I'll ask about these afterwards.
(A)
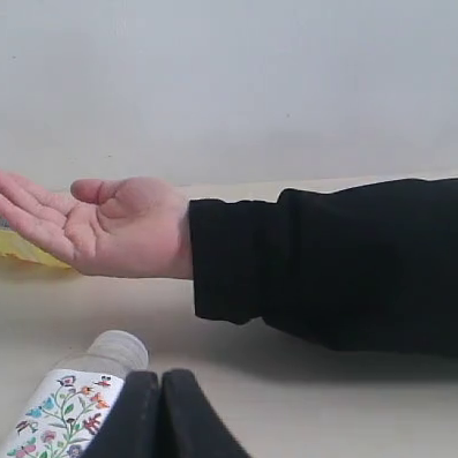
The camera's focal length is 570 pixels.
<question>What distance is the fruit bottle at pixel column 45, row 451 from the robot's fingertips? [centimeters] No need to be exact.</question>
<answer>18 centimetres</answer>
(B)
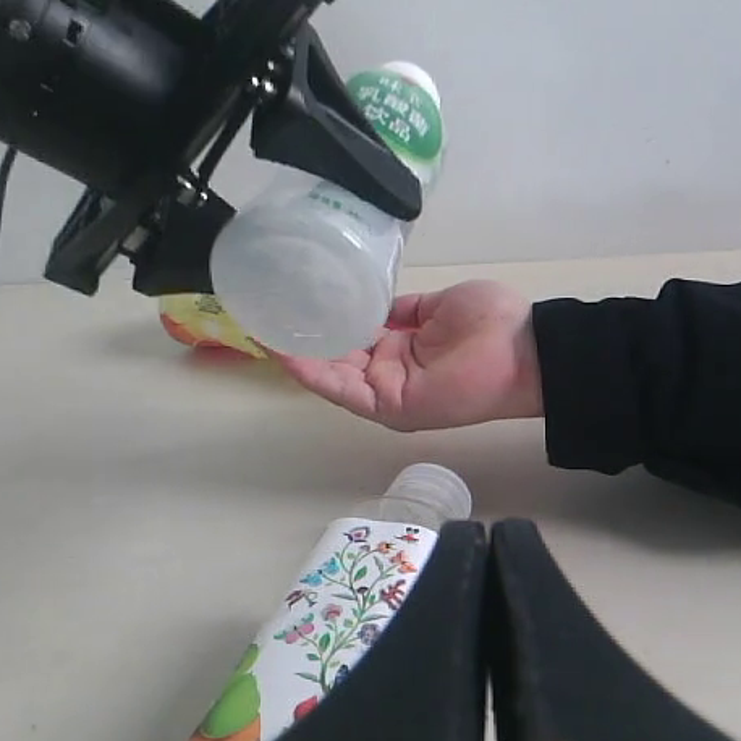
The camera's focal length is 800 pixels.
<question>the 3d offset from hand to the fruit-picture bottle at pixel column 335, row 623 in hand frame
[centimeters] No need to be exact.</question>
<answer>Left: 5 centimetres, then down: 11 centimetres, then forward: 13 centimetres</answer>
